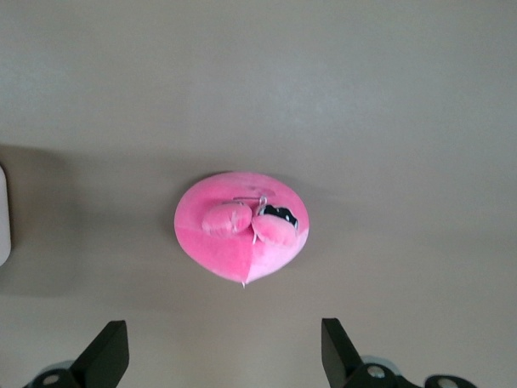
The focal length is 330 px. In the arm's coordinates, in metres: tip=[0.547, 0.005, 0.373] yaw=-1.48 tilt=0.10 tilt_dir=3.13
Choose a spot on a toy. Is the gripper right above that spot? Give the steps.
Toy: at (241, 223)
Where the gripper would land: (236, 221)
Offset right in the image ≈ 0.006 m
Offset up in the image ≈ -0.003 m
Image right, in the arm's axes = (cos(yaw), sin(yaw)) = (cos(-1.48), sin(-1.48)) = (0.091, -0.996)
Image up, in the arm's axes = (-sin(yaw), cos(yaw)) = (0.996, 0.091)
Move = offset right · image right + offset up · image up = 0.006 · (0.091, -0.996) + (-0.003) · (0.996, 0.091) = (-0.002, -0.006) m
New position = tip + move = (0.547, 0.005) + (-0.002, -0.006) = (0.545, -0.001) m
Length of the move = √((-0.002)² + (-0.006)²) = 0.006 m
Lined up (within 0.02 m)? 0.006 < 0.02, so yes
